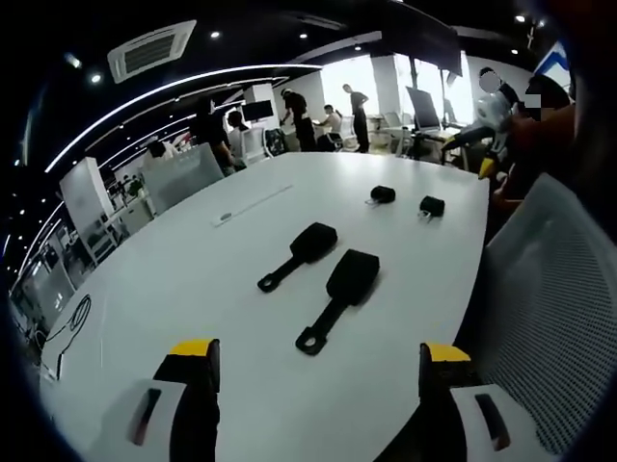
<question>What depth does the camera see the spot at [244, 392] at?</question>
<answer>17.8 cm</answer>
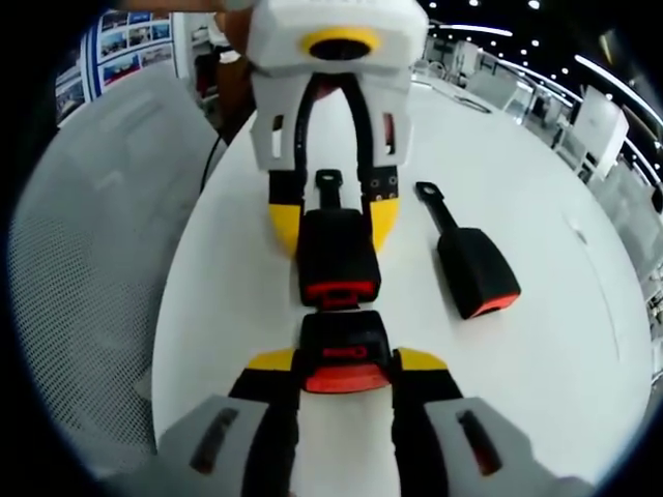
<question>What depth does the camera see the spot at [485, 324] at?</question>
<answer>13.8 cm</answer>
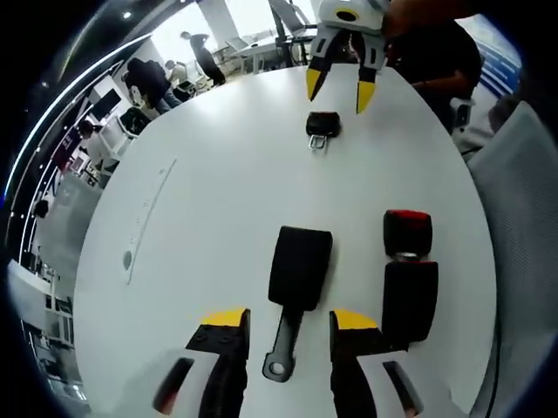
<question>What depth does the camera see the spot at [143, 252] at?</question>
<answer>25.7 cm</answer>
